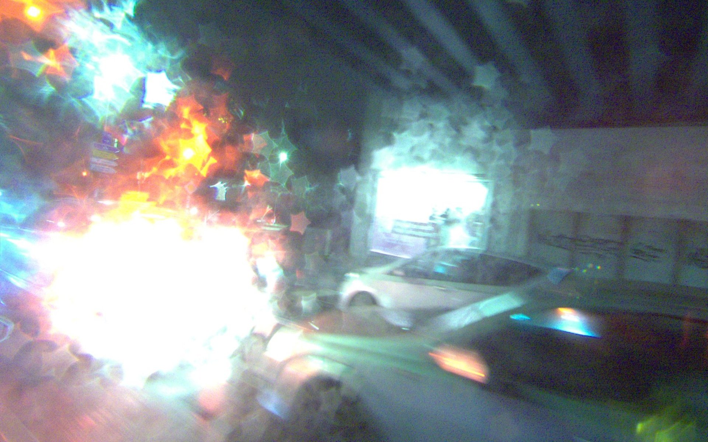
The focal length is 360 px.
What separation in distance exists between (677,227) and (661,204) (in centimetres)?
60

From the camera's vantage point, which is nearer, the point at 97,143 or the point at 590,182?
the point at 590,182

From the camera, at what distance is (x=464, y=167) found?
11.1 m

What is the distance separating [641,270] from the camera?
884 cm

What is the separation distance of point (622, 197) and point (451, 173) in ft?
14.3

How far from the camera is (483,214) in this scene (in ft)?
35.0

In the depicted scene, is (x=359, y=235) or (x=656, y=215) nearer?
(x=656, y=215)

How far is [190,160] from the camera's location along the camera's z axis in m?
14.1

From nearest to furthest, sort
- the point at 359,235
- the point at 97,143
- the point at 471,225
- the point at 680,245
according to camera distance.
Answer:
the point at 680,245 → the point at 471,225 → the point at 359,235 → the point at 97,143

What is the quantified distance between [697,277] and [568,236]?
8.83 feet

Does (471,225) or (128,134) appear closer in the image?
(471,225)

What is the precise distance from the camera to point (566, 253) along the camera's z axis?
380 inches

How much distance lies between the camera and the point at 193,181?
14.3 meters

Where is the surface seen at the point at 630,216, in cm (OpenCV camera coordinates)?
(676, -34, 894)

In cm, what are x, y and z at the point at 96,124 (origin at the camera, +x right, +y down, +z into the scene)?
(-1861, -737, 2612)

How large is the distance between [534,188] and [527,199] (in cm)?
35

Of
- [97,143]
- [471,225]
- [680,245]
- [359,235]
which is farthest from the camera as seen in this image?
[97,143]

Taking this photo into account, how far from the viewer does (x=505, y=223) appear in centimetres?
1048

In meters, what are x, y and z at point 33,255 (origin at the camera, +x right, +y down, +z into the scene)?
(-3.97, 0.30, 4.48)

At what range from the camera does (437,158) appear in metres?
11.6

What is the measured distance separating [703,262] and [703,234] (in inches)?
24.0

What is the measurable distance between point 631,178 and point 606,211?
93 centimetres

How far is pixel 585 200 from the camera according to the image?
9.50 m
